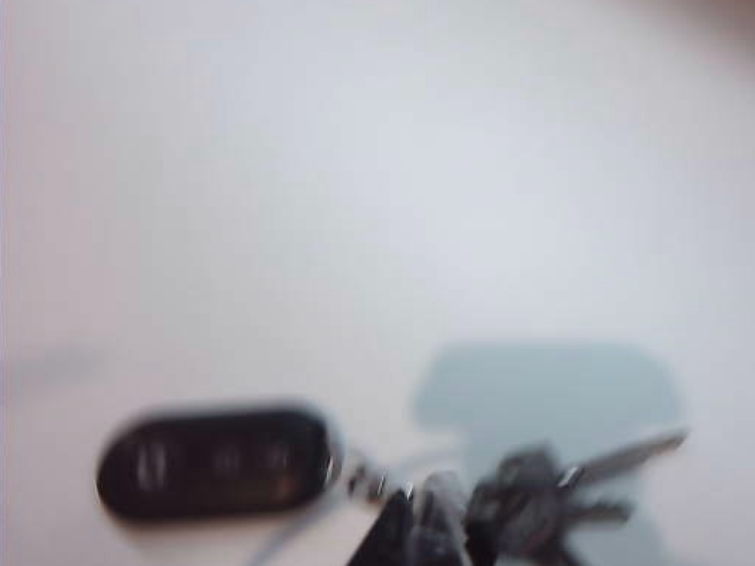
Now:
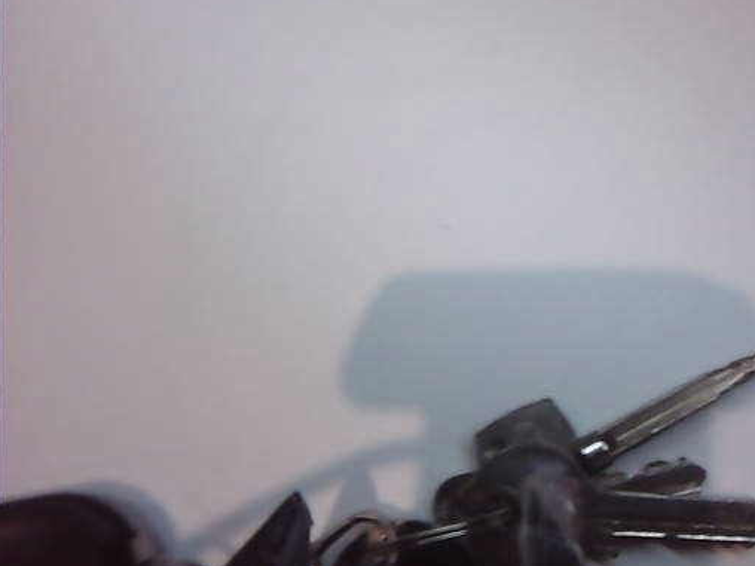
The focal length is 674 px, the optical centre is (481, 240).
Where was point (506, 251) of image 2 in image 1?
[518, 348]
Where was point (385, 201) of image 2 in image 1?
[451, 309]
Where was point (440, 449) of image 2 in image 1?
[472, 458]
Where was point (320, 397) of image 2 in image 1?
[406, 421]
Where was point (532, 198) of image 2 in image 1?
[536, 317]
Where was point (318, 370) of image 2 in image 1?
[406, 405]
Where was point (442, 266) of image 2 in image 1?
[480, 352]
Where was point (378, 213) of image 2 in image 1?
[446, 316]
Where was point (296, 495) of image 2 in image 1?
on the gripper
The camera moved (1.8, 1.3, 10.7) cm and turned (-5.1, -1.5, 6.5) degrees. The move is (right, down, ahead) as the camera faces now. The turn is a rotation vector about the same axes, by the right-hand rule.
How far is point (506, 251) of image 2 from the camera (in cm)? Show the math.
Match in image 1: (518, 348)
Lens distortion: small
Without the rotation = (518, 348) rotated by (5.1, 1.5, -6.5) degrees = (544, 282)
Shift in x = 544 - 506 = 38 px
Pixels from centre = 544 - 481 = 63 px
Depth = (focal length * move right - pixels from centre * move ahead) / shift = (674 * 1.8 - 63 * 10.7) / 38 = (1213.2 - 674.1) / 38 = 539.1 / 38 = 14.2 cm
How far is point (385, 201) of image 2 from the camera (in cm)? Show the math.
Match in image 1: (451, 309)
Lens distortion: small
Without the rotation = (451, 309) rotated by (5.1, 1.5, -6.5) degrees = (473, 251)
Shift in x = 473 - 385 = 88 px
Pixels from centre = 473 - 481 = -8 px
Depth = (focal length * move right - pixels from centre * move ahead) / shift = (674 * 1.8 - (-8) * 10.7) / 88 = (1213.2 - (-85.6)) / 88 = 1298.8 / 88 = 14.8 cm
